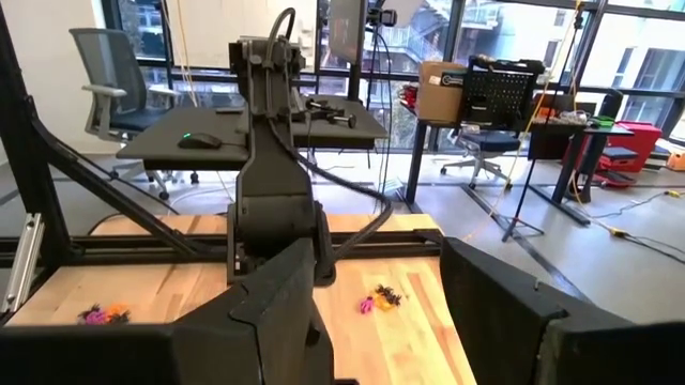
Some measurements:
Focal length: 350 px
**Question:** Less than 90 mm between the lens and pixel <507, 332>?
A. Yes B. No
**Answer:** A

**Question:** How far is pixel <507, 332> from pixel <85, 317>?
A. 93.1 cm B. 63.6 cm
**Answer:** B

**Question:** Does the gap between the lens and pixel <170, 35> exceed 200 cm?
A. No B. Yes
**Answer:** B

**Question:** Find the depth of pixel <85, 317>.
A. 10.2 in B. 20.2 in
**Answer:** B

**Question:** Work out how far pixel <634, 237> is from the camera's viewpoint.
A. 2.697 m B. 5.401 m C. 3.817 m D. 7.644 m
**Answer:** A

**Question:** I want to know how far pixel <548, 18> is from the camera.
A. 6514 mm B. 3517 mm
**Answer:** B

